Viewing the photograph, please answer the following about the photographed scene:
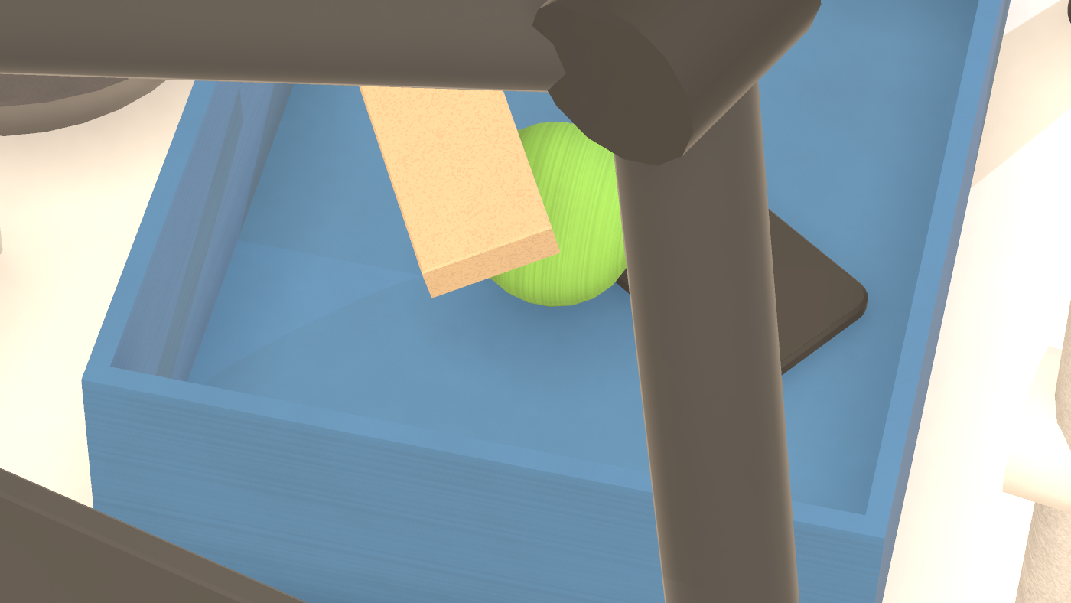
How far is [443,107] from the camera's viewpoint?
5.419 feet

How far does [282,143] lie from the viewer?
176.3 centimetres

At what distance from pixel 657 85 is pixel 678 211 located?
58mm

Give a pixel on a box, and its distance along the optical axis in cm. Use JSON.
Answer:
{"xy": [460, 182], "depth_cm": 163.5}

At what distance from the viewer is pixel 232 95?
166.1 centimetres

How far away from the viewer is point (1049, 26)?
1821mm

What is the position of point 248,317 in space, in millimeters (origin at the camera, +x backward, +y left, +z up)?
(-1702, 117, -6)

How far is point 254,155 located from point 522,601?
0.257 meters

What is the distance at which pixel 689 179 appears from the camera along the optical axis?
3.580ft

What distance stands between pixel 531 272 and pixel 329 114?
15.6cm

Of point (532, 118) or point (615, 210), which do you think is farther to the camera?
point (532, 118)

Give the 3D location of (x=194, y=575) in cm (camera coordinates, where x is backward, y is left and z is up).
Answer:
(-106.7, 8.7, -7.0)

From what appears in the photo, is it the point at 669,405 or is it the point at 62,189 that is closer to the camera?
the point at 669,405

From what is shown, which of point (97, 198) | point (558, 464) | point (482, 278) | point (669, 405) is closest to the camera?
point (669, 405)

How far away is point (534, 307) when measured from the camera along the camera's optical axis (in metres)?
1.710

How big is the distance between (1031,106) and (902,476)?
27.9cm

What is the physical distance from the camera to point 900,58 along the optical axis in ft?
5.914

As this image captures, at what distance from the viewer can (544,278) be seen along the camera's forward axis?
166.3 cm
